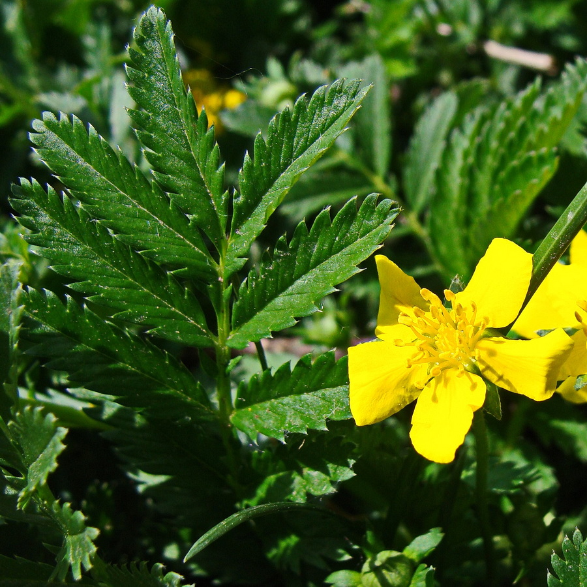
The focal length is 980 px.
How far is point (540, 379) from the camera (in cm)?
9.1
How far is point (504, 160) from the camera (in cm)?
13.0
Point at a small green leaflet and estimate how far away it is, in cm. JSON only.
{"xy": [287, 158], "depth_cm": 9.9}
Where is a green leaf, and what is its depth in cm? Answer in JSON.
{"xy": [175, 128], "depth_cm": 9.9}
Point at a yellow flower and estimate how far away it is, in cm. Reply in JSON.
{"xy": [450, 350], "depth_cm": 9.8}
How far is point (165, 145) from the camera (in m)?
0.10
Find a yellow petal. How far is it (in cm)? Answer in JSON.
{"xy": [525, 362], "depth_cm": 9.2}
